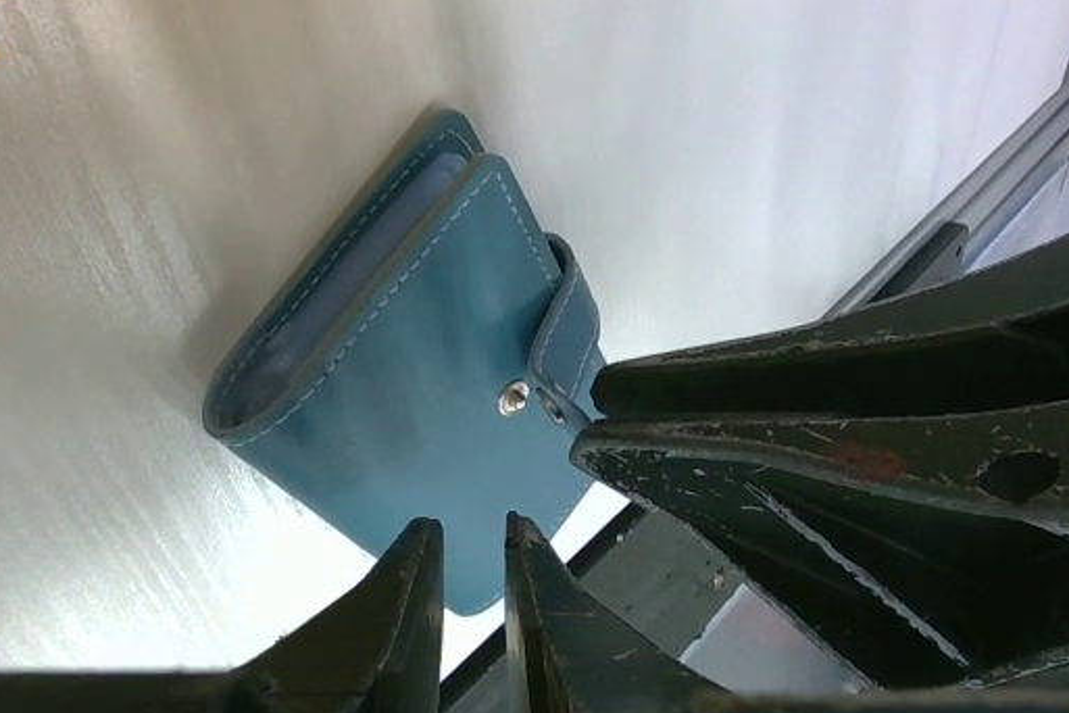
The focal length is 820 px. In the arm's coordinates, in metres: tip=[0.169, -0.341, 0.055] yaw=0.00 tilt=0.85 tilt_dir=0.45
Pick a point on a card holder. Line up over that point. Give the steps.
Card holder: pixel (411, 380)
Spot straight below the gripper: (373, 477)
Error right in the picture ≈ 0.011 m
Error up in the picture ≈ 0.019 m
Picture right, in the arm's axes = (cos(yaw), sin(yaw)) = (cos(0.00), sin(0.00)) = (1.000, 0.000)
Picture up, in the arm's axes = (-sin(yaw), cos(yaw)) = (0.000, 1.000)
Move = error right × picture right + error up × picture up = 0.011 × (1.000, 0.000) + 0.019 × (0.000, 1.000) = (0.011, 0.019) m
New position = tip + move = (0.169, -0.341) + (0.011, 0.019) = (0.180, -0.322) m
Distance to move = √(0.011² + 0.019²) = 0.022 m
Lined up before moving (within 0.02 m)? 0.022 ≥ 0.02, so no
